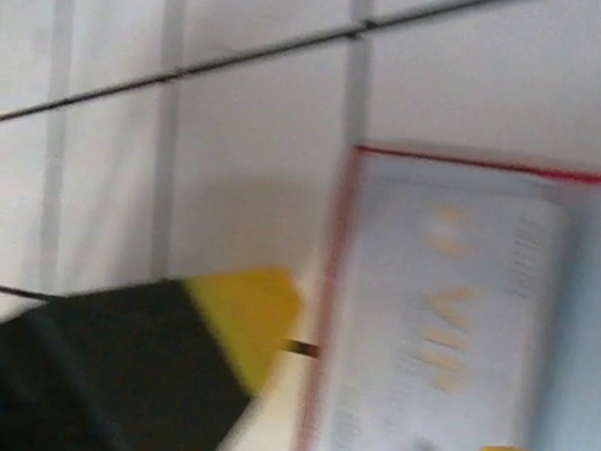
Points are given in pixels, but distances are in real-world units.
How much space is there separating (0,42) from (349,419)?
332 mm

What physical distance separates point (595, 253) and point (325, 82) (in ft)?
0.335

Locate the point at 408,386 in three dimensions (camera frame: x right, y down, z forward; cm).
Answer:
(2.9, 4.3, 16.5)

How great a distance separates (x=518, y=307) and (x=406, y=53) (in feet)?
0.265

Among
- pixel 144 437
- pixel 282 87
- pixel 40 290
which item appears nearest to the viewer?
pixel 144 437

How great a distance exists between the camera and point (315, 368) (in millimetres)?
196

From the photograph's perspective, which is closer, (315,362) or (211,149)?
(315,362)

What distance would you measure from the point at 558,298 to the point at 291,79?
0.384ft

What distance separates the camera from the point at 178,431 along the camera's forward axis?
0.471 ft

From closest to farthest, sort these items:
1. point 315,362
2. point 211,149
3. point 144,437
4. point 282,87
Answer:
point 144,437
point 315,362
point 282,87
point 211,149

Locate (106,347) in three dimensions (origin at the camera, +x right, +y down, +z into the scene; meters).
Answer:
(-0.043, 0.027, 0.142)

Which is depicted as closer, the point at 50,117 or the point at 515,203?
the point at 515,203

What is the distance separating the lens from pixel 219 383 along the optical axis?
14.9 cm

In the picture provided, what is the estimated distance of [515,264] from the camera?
0.148 metres

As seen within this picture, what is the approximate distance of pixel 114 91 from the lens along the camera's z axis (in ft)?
0.978

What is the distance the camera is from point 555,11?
0.153 m

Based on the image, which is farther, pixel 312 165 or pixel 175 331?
pixel 312 165

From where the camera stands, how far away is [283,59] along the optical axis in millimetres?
218

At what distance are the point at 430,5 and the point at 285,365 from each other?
0.390ft

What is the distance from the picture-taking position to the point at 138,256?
0.272m

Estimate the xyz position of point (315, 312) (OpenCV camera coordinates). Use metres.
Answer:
(0.005, 0.028, 0.199)

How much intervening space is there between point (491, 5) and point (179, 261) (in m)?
0.149

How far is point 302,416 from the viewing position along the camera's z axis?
198 millimetres
